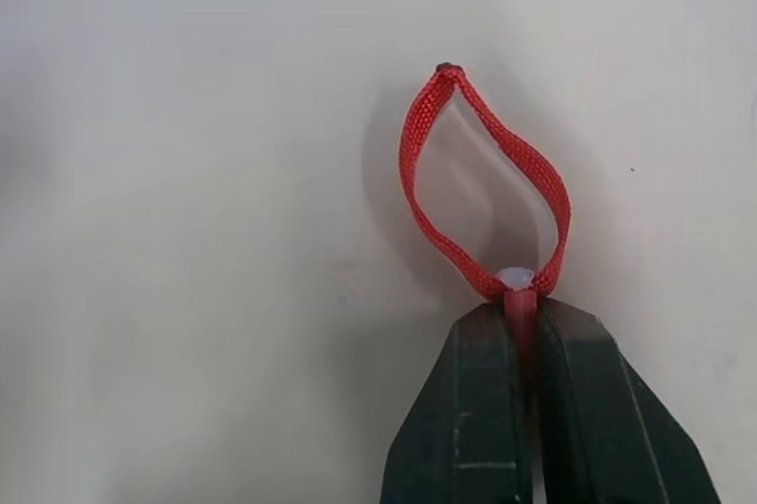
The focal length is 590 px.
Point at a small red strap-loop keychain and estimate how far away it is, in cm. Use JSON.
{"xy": [516, 289], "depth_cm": 8.9}
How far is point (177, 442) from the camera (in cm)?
9.9
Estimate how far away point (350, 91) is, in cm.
11.9
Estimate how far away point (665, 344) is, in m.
0.10
